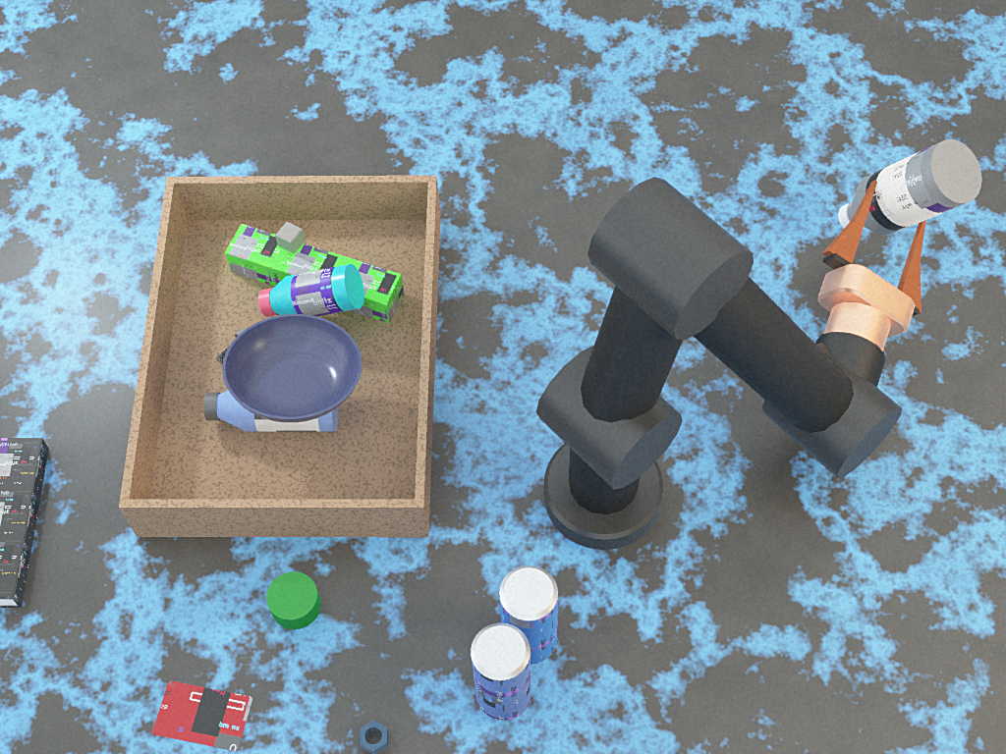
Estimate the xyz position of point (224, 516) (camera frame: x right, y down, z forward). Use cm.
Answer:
(-27.7, 13.9, 149.9)

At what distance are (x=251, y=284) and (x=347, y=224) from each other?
130 mm

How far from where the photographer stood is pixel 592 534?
1.50 meters

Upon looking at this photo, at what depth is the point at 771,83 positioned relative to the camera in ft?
5.94

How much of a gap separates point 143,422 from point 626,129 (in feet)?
2.17

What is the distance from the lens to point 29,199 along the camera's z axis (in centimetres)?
175.5

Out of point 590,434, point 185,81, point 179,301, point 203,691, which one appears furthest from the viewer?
point 185,81

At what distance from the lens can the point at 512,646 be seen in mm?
1342

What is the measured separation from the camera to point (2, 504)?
1.54 metres

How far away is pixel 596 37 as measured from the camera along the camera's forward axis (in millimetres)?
1853

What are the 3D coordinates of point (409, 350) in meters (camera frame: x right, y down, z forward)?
(-0.102, -0.028, 1.642)

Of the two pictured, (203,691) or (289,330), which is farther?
(289,330)

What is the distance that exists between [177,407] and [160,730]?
350mm

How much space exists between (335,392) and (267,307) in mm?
142

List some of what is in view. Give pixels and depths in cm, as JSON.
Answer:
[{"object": "card", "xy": [202, 716], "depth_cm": 145.4}, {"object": "box", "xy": [280, 263], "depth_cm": 165.2}]

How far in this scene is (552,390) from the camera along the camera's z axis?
1.38 metres

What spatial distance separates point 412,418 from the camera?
1.60 m

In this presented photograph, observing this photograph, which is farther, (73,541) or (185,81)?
(185,81)
